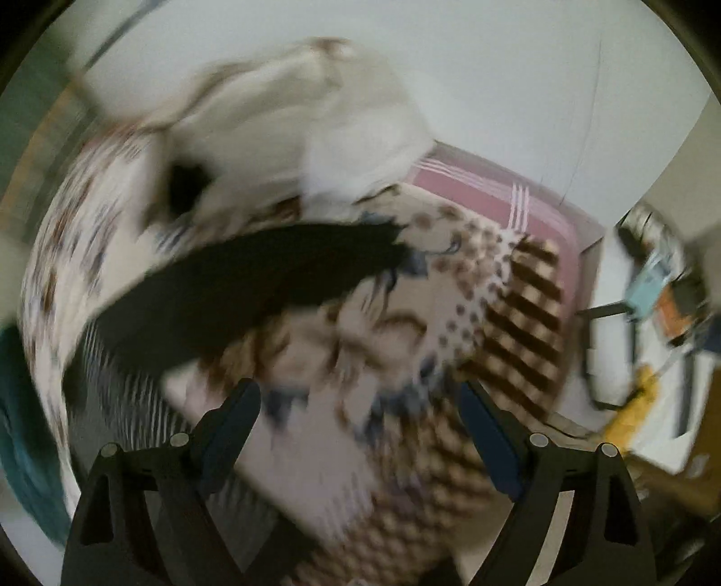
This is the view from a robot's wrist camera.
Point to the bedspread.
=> (370, 343)
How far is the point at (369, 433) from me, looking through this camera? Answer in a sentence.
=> Looking through the camera, the point at (369, 433) is about 251 millimetres away.
